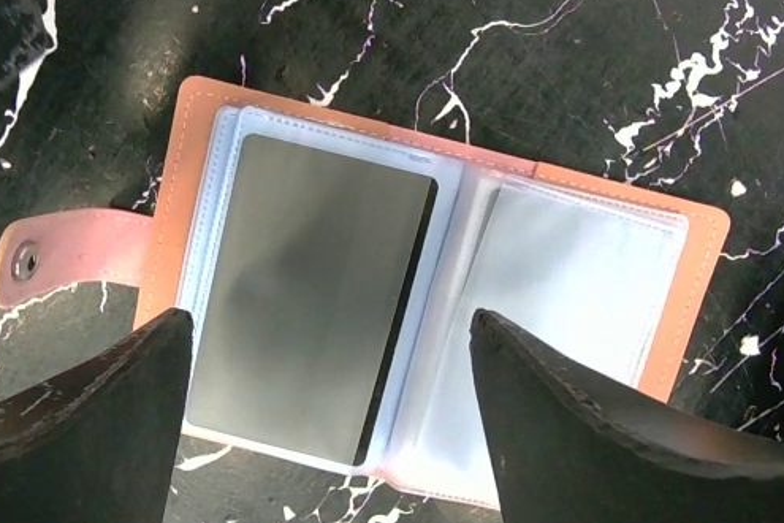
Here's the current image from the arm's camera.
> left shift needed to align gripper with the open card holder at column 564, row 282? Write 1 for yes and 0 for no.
0
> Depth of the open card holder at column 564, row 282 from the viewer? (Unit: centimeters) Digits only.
17.4
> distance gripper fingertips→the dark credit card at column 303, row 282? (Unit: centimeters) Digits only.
2.6
